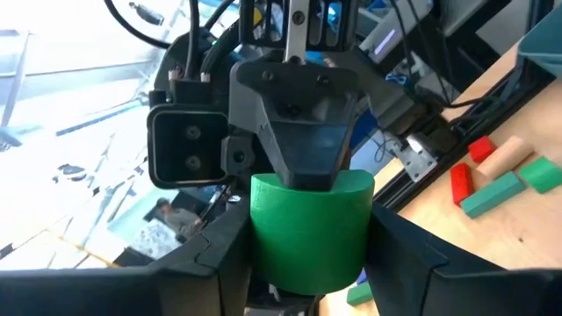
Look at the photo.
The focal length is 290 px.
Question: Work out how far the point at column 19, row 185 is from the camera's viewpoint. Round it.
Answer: About 10 ft.

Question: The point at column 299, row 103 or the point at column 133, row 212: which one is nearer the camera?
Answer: The point at column 299, row 103.

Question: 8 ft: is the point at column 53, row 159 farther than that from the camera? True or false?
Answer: True.

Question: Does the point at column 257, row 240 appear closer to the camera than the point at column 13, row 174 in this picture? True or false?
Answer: True.

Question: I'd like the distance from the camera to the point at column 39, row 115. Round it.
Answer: About 10 ft.

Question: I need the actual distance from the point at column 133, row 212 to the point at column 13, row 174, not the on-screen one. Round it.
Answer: About 5 ft.

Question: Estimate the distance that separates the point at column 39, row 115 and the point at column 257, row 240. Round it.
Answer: About 13 ft.

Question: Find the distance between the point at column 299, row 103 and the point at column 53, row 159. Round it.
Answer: About 14 ft.

